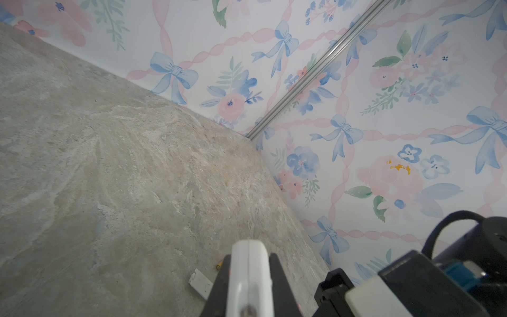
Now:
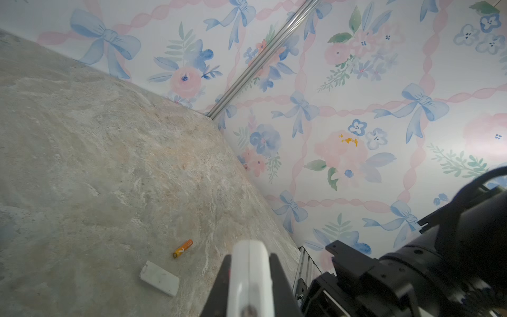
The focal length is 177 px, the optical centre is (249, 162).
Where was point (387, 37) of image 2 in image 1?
[445, 58]
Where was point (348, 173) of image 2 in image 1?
[398, 203]
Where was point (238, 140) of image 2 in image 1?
[275, 161]
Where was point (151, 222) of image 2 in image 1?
[199, 233]
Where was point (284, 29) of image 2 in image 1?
[326, 57]
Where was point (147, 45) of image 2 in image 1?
[203, 77]
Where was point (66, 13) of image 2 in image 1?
[148, 56]
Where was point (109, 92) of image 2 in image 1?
[171, 116]
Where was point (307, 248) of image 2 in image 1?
hidden
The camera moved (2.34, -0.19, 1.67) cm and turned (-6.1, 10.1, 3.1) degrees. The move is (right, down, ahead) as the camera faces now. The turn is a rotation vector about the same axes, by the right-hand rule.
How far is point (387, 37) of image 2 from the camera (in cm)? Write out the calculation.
Match in image 1: (445, 58)
Lens distortion: small, but non-square pixels can throw off triangulation
Estimated depth ≈ 65.3 cm
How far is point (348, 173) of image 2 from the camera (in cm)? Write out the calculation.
Match in image 1: (398, 203)
Lens distortion: small
With the camera's turn undone = (398, 203) rotated by (6.1, -10.1, -3.1) degrees = (351, 174)
Disparity in x = 351 − 348 = 3 px, too small to triangulate
Estimated depth ≈ 69.8 cm
